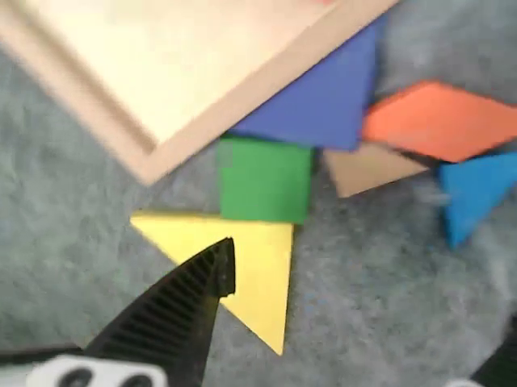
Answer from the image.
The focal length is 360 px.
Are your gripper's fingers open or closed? Open
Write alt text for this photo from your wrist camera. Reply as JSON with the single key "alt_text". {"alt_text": "Colorful tangram-style pieces lie on a mottled gray surface beside a shallow wooden tray, with black gripper fingers at the lower edge."}
how far the dark blue triangle located at (x=323, y=100) from the yellow triangle located at (x=262, y=270)
Report lengths in cm. 8.1
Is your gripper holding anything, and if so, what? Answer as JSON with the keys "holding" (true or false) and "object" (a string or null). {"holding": false, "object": null}
How far is the green square located at (x=266, y=180) from the tan triangle located at (x=367, y=168) in cm? 4.1
